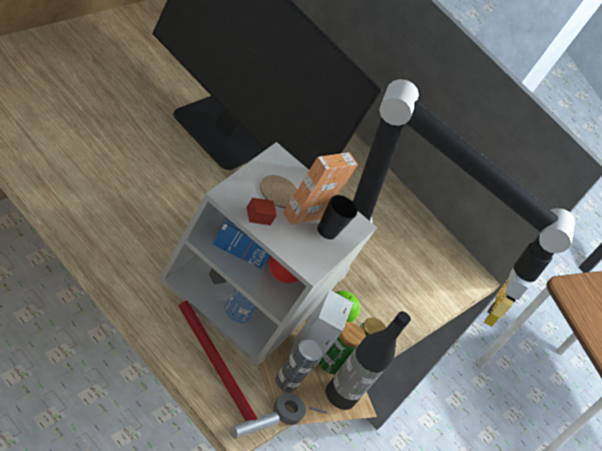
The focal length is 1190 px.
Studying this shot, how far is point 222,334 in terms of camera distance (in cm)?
259.3

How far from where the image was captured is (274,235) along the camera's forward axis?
2.435 metres

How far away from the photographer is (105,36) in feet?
10.123

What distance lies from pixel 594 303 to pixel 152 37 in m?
1.590

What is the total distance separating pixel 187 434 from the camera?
3291 mm

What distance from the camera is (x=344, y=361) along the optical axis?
2.616 meters

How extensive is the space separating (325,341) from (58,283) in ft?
3.854

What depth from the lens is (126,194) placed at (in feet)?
9.018

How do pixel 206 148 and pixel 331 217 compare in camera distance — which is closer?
pixel 331 217

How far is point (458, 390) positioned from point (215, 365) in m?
1.522

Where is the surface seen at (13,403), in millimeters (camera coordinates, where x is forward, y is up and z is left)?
(3123, -469, 757)

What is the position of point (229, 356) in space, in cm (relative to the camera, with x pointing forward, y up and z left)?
(256.6, -28.4, 15.6)

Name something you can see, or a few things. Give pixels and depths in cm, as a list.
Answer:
- cup (337, 216): 243.6 cm
- jar (342, 348): 258.7 cm

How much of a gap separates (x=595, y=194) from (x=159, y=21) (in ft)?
8.209

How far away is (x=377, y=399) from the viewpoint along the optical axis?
354.6 cm

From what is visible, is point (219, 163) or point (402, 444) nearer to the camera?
point (219, 163)

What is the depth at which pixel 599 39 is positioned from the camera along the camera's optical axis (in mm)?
5426

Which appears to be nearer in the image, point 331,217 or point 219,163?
point 331,217
